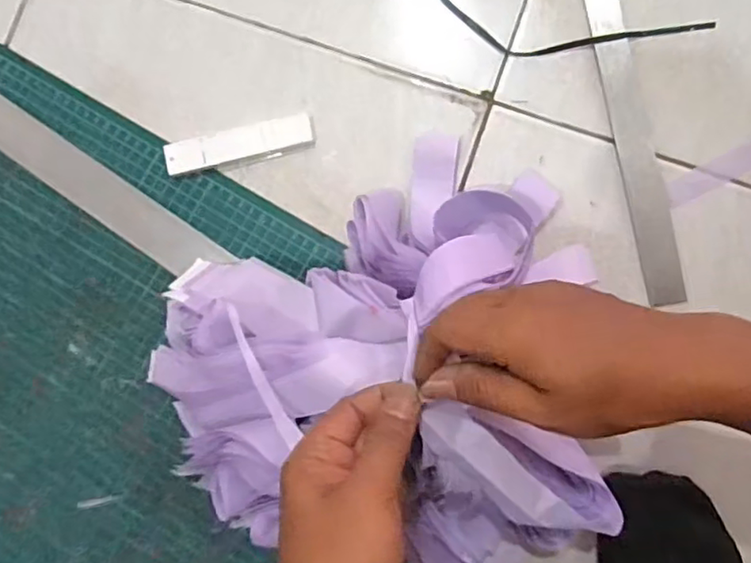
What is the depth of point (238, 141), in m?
0.49
